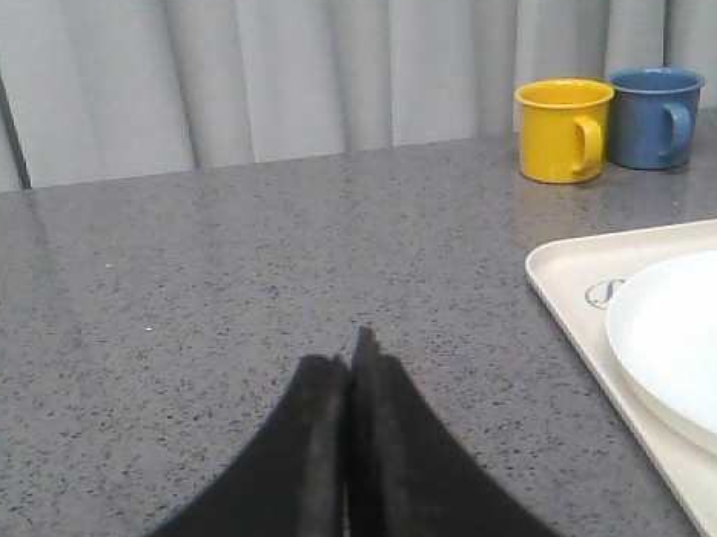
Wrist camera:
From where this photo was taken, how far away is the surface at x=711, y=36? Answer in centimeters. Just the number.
72.2

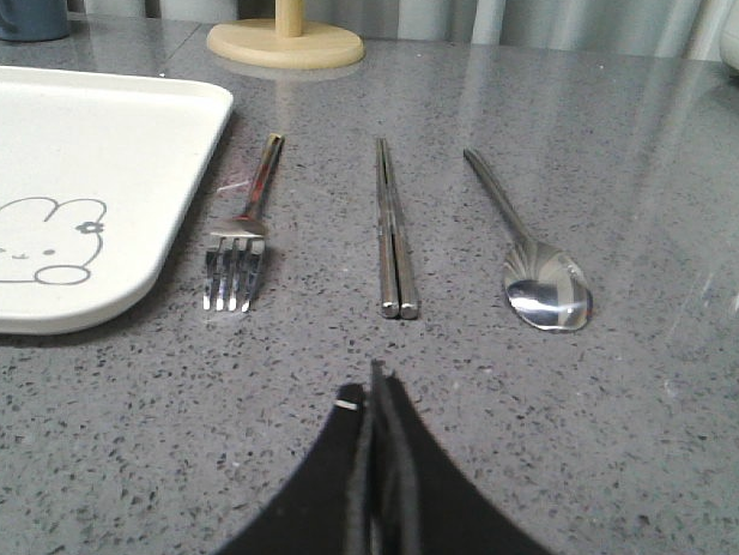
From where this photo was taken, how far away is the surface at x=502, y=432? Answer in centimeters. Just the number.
18.9

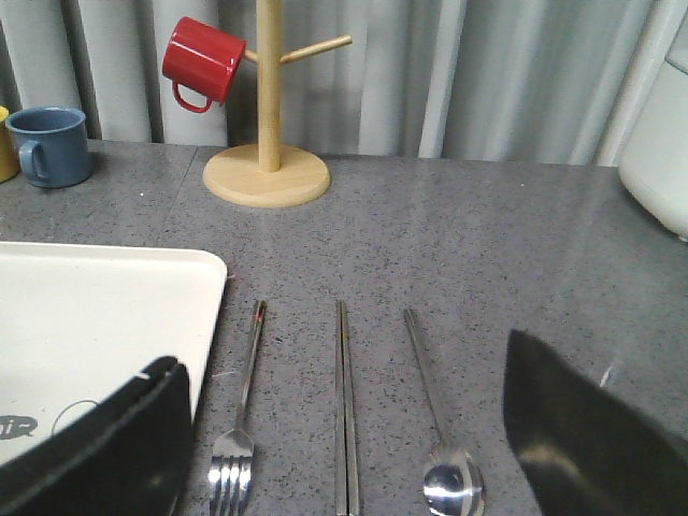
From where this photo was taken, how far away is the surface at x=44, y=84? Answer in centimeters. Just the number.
66.2

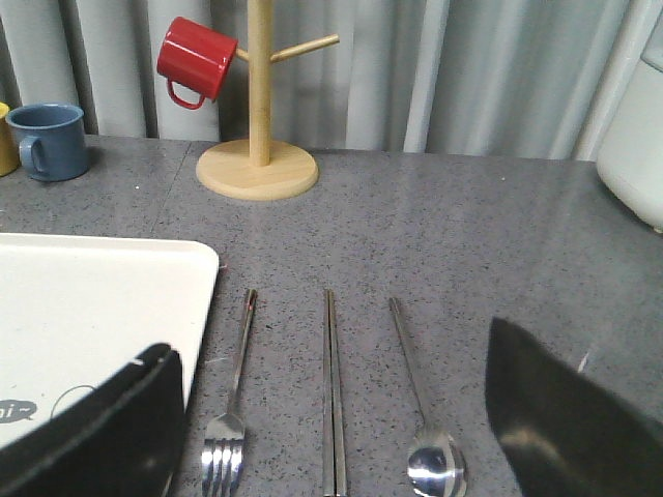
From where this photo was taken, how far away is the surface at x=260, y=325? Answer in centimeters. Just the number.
41.4

